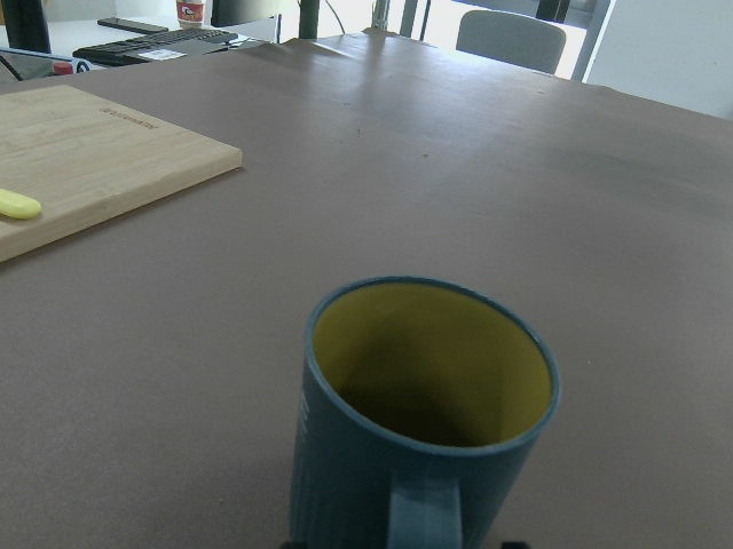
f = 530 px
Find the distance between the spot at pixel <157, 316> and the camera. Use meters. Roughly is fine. About 0.31 m.
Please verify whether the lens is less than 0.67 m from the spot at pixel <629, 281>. Yes.
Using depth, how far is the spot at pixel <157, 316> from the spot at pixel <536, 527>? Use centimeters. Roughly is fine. About 23 cm.
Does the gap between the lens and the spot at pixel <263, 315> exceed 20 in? No.
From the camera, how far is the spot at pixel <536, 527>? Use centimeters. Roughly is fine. About 23 cm.
